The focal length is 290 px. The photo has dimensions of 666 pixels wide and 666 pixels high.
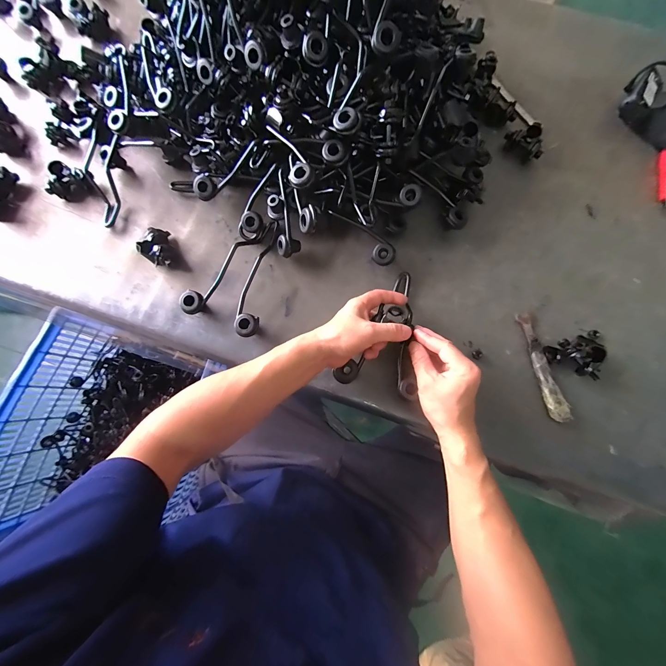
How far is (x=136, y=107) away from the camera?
48.4 centimetres

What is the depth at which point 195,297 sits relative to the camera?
41.9 centimetres

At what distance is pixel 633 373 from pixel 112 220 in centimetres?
85.0

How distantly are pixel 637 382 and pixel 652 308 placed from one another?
132 millimetres

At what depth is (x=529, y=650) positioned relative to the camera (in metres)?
0.256

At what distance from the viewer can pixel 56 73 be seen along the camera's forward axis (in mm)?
528

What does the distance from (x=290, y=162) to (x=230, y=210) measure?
15.6 cm

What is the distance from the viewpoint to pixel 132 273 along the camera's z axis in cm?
47.2

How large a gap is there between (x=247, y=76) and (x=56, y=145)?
36.9cm

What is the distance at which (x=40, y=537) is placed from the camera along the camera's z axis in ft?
0.655

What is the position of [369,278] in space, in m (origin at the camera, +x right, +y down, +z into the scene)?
(0.058, -0.088, 0.467)

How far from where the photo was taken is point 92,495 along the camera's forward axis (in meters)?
0.229

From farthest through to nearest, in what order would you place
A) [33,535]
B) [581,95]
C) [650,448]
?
[581,95] > [650,448] > [33,535]

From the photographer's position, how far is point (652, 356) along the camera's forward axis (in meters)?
0.438

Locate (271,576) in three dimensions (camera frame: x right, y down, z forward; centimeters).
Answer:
(-6.0, 23.8, 28.3)

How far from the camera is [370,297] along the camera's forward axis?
15.49 inches

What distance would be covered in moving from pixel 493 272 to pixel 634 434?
301 mm

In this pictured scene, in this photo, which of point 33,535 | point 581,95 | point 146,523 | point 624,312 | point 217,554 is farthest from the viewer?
point 581,95

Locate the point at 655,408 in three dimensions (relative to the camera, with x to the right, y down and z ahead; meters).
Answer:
(0.460, 0.107, 0.414)

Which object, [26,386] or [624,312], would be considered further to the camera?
[26,386]

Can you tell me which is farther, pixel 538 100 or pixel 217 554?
pixel 538 100

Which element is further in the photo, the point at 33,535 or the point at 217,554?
the point at 217,554

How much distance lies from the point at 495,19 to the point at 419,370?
0.747 meters
